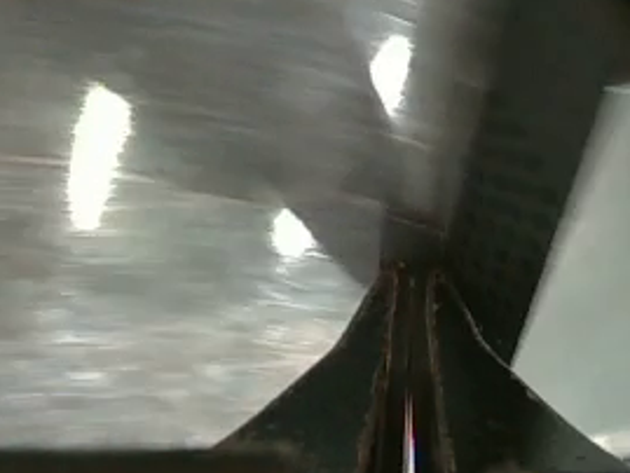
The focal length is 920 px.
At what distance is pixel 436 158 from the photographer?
12.6 centimetres

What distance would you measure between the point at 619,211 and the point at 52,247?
0.230 ft

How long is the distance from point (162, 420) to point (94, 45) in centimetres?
9.2

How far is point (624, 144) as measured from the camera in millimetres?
91

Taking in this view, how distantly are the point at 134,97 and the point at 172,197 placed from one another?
0.064 feet

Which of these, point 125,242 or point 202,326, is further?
point 202,326

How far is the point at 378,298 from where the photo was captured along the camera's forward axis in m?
0.133

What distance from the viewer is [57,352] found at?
14.2 cm

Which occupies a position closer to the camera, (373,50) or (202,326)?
(373,50)

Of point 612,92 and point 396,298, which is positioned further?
point 396,298

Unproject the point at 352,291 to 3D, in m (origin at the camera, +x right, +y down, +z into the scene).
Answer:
(0.006, 0.009, 0.151)

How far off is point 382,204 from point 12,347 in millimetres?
57

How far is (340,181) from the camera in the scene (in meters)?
0.125

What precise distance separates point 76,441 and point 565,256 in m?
0.100

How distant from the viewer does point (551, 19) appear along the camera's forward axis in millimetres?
96

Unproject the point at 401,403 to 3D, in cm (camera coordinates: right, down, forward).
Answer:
(0.9, 1.7, 9.6)

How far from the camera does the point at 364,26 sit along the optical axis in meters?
0.102

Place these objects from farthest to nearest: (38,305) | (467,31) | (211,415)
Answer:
1. (211,415)
2. (38,305)
3. (467,31)

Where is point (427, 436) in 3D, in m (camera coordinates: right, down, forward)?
(0.011, 0.018, 0.085)

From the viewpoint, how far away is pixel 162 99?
0.340 ft

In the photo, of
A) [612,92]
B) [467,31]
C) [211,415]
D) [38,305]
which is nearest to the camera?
[612,92]

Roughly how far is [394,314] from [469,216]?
19 millimetres

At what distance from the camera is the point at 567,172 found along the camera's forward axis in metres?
0.098
